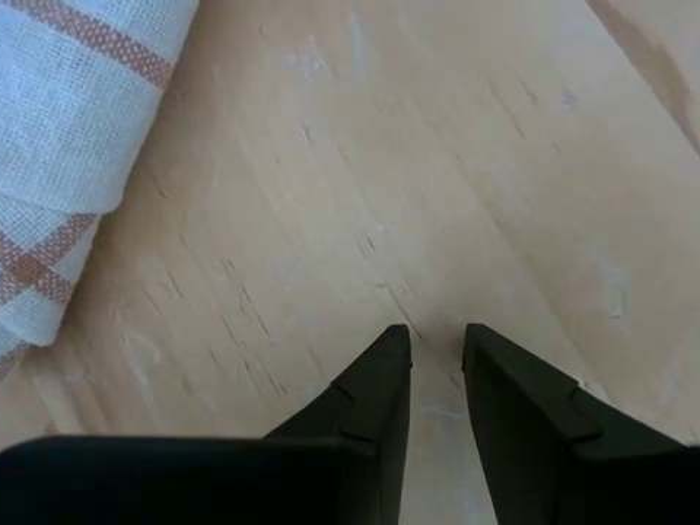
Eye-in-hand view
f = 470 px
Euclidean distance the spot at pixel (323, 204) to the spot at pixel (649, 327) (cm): 9
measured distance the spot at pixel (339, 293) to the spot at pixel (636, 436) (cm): 8
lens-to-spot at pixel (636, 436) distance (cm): 6
